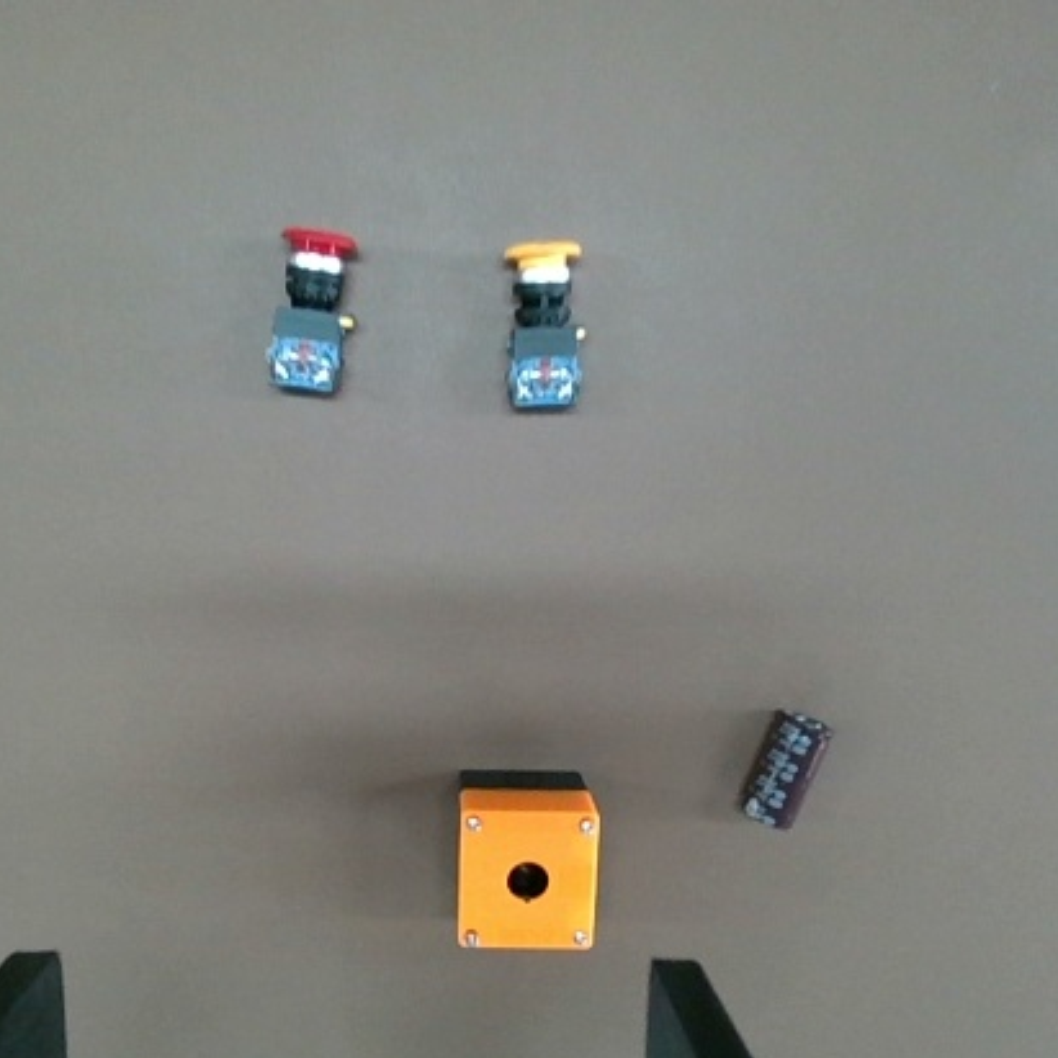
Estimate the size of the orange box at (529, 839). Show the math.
True size ~ 9.4 cm
Edge pixels: (529, 773), (529, 948)
Size in the image = 948 - 773 = 175 px
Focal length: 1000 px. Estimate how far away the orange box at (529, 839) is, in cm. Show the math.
Depth = focal length * true size / size in the image = 1000 * 9.4 / 175 = 53.7 cm
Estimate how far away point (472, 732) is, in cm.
57.4
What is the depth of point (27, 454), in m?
0.543
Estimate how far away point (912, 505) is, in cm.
54.4
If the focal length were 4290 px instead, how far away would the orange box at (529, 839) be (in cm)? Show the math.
Depth = focal length * true size / size in the image = 4290 * 9.4 / 175 = 230.4 cm
